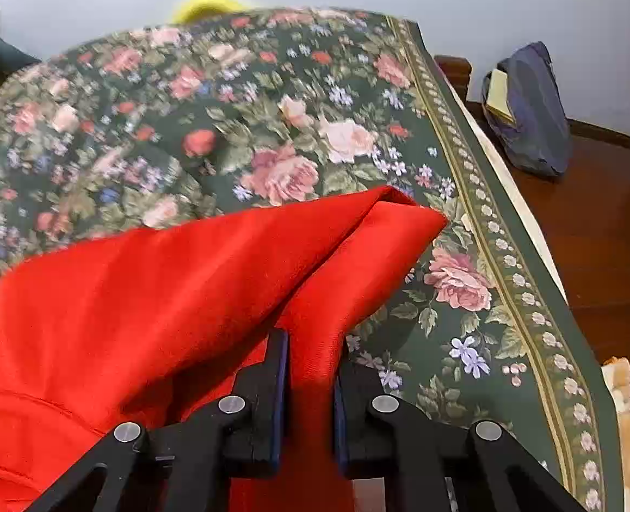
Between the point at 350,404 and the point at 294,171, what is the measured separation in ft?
0.717

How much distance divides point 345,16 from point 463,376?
18.67 inches

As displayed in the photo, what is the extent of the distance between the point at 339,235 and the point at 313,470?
9.0 centimetres

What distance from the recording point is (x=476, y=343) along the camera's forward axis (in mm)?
178

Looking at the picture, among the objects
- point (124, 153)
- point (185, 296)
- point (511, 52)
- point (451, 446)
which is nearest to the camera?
point (451, 446)

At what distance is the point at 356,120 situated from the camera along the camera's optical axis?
0.302m

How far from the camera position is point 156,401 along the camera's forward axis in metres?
0.102

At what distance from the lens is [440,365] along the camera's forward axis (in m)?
0.171

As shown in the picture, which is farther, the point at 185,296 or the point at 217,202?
the point at 217,202

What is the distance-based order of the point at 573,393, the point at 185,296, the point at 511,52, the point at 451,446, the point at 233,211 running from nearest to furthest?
the point at 451,446 → the point at 185,296 → the point at 573,393 → the point at 233,211 → the point at 511,52

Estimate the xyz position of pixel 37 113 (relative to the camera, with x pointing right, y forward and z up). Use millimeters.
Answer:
(-381, 312, 199)

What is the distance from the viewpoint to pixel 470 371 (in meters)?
0.166

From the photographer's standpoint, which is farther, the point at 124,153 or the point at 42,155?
the point at 42,155

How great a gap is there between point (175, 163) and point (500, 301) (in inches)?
10.33

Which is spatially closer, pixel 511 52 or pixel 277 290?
pixel 277 290

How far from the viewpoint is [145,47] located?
1.247 ft

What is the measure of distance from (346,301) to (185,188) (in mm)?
174

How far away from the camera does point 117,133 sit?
33.9cm

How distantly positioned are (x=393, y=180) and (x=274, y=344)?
0.207 metres

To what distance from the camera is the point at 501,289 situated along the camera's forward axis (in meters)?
0.205

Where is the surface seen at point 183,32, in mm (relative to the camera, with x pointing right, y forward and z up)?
(-193, 393, 336)

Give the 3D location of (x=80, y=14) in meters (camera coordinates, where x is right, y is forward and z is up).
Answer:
(-0.896, 0.797, 0.945)

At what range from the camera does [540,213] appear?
881 mm
